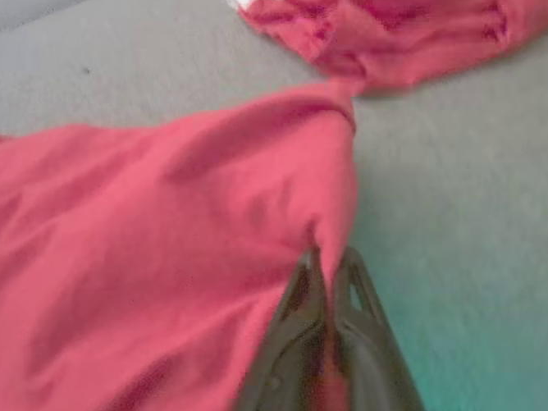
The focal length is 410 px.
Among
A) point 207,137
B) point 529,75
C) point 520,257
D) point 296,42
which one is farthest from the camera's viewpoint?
point 296,42

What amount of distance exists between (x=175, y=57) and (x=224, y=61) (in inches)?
1.30

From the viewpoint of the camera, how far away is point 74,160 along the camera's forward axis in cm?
17.3

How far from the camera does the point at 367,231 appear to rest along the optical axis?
5.74 inches

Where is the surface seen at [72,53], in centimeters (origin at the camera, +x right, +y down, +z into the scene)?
(-12.9, -9.8, 28.2)

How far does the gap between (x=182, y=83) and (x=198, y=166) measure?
104 millimetres

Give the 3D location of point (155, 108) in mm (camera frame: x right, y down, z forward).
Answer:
(-60, -49, 220)

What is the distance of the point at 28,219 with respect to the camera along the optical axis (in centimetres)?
15.7

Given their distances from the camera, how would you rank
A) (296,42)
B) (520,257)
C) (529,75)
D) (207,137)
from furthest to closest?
1. (296,42)
2. (529,75)
3. (207,137)
4. (520,257)

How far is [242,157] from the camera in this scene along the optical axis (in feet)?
0.479

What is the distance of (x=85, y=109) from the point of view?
0.761 feet

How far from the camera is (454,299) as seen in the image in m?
0.120

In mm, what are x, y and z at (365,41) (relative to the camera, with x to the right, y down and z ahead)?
(42, -76, 187)

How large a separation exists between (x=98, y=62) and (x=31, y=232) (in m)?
0.152

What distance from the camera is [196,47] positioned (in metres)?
0.256

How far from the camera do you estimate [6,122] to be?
239 millimetres

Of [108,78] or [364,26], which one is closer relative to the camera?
[364,26]

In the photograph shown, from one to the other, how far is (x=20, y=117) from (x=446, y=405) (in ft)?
0.825

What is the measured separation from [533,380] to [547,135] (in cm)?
10.1

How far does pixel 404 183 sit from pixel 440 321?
5.9cm

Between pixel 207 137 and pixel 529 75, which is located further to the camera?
pixel 529 75

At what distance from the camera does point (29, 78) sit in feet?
0.886

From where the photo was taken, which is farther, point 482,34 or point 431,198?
point 482,34
